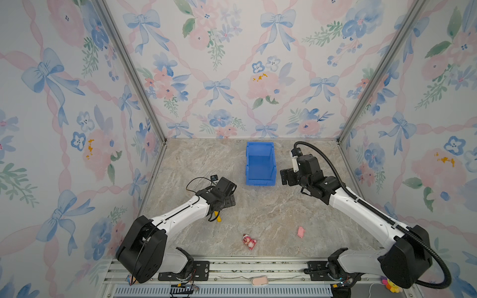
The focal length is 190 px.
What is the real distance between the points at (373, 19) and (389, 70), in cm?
24.3
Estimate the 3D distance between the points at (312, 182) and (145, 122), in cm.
94.8
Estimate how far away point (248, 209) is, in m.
0.929
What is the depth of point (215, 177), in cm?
80.3
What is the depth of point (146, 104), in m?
1.022
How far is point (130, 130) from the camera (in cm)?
91.2
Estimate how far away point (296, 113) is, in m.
1.118
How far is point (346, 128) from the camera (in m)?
1.162
